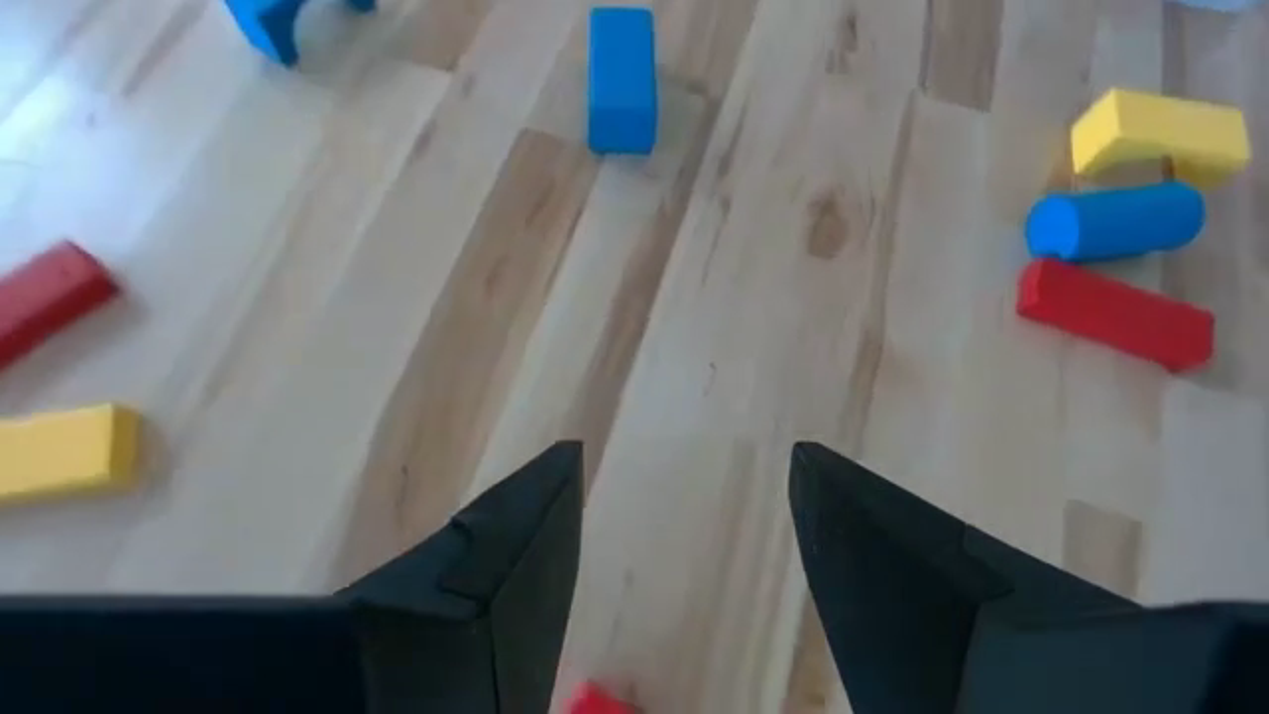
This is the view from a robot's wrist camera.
<question>Seen in the photo, is the red block near (x=1077, y=300) positioned left or right of the yellow block near (x=68, y=449)?</question>
<answer>right</answer>
<question>Where is the red block near (x=1077, y=300) vertically in the frame compared to the yellow block near (x=68, y=449), up or down?</question>
<answer>up</answer>
<question>Is the red block near (x=1077, y=300) narrow enough to fit in a gripper that opens to 1.4 cm?</question>
<answer>no</answer>
